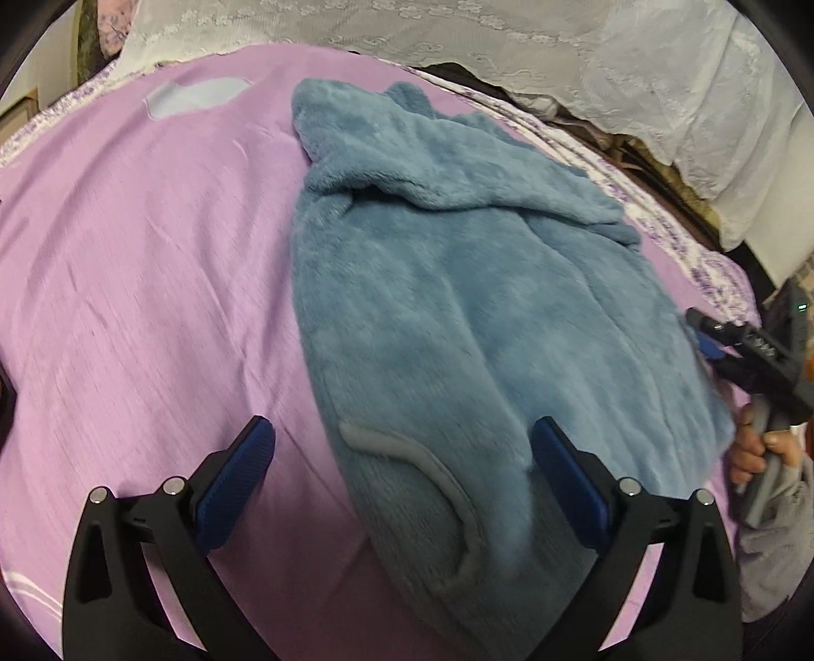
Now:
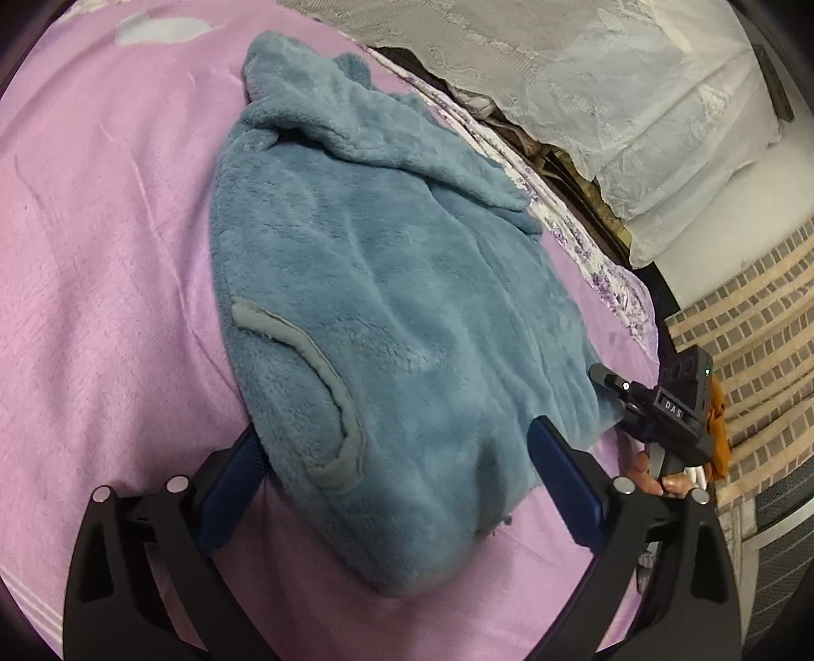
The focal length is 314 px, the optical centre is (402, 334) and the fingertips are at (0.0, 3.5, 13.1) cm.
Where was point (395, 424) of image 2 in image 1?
[516, 527]
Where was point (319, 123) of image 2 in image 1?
[393, 177]
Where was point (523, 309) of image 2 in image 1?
[638, 344]
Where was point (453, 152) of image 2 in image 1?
[538, 171]
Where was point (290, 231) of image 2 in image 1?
[391, 321]
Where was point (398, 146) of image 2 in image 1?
[482, 181]
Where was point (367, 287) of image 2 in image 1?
[481, 378]
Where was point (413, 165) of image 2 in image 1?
[504, 200]
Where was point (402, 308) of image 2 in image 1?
[518, 390]
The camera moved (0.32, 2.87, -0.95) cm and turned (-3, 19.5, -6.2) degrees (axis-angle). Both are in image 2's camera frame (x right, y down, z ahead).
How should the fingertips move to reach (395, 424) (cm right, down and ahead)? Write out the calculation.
Same point in image 1: (516, 527)
Lens distortion: too large to triangulate
Depth ~ 10.2 cm
Right of the camera = (x - centre x) * depth / focal length = (395 - 402) * 10.2 / 314 = -0.2 cm
Down from the camera = (y - centre y) * depth / focal length = (424 - 334) * 10.2 / 314 = 2.9 cm
Offset = (right, down, depth) - fingertips = (-0.2, 2.9, 10.2) - (0.0, 3.5, 13.1) = (-0.2, -0.6, -2.9) cm
Between the fingers? maybe
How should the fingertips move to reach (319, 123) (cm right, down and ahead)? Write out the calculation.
Same point in image 1: (393, 177)
Lens distortion: too large to triangulate
Depth ~ 14.6 cm
Right of the camera ~ -4.8 cm
Down from the camera ~ -12.2 cm
Offset = (right, down, depth) - fingertips = (-4.8, -12.2, 14.6) - (0.0, 3.5, 13.1) = (-4.8, -15.7, 1.5) cm
Between the fingers? no
